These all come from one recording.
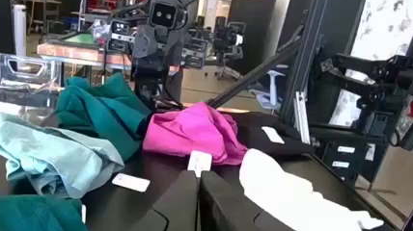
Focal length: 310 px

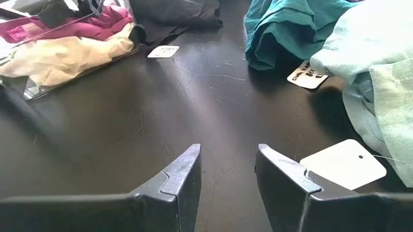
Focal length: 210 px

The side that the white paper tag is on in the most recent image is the right.
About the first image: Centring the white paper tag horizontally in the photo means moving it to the right.
